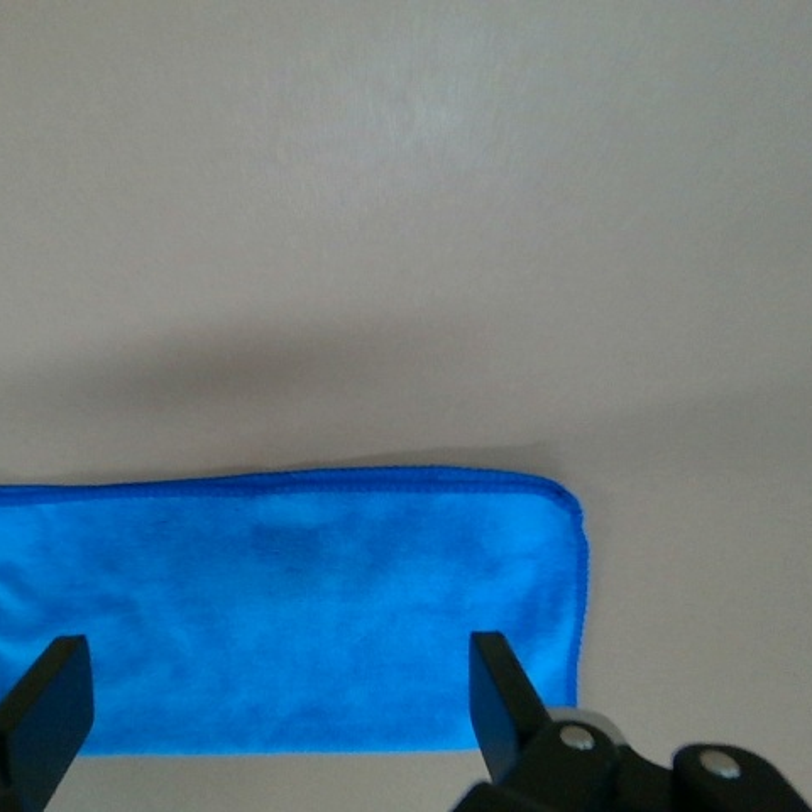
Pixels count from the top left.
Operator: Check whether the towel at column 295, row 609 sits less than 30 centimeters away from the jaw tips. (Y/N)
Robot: Y
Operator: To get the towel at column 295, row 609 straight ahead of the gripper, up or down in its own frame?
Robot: down
